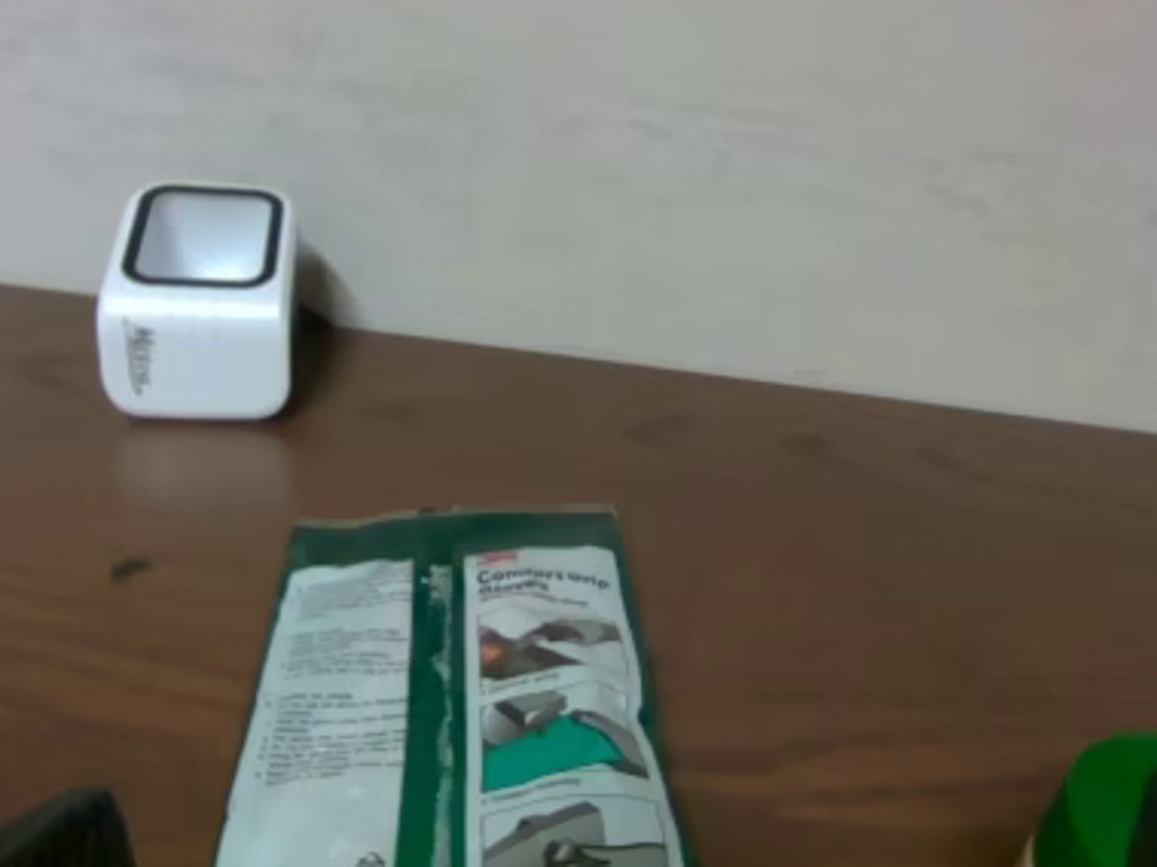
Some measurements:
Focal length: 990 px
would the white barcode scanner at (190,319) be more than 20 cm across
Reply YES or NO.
NO.
